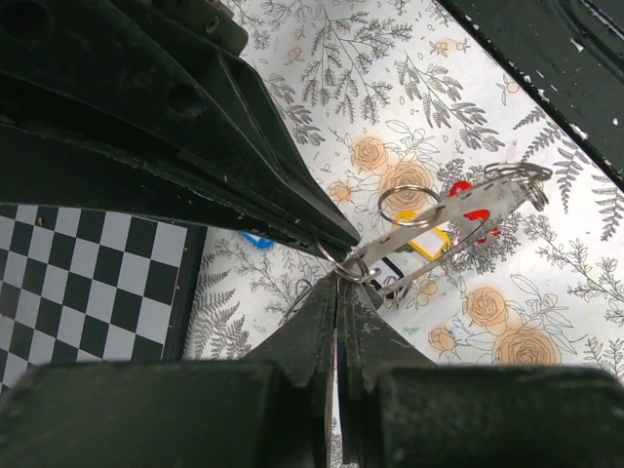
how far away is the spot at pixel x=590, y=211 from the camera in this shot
Close to 259 millimetres.
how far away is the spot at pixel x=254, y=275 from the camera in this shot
Close to 375 millimetres.
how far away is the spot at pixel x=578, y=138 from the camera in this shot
Close to 267 millimetres.
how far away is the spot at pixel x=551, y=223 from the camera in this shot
Close to 270 millimetres.
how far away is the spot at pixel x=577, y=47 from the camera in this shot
Close to 269 millimetres.
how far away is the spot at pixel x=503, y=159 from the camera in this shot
Close to 287 millimetres.
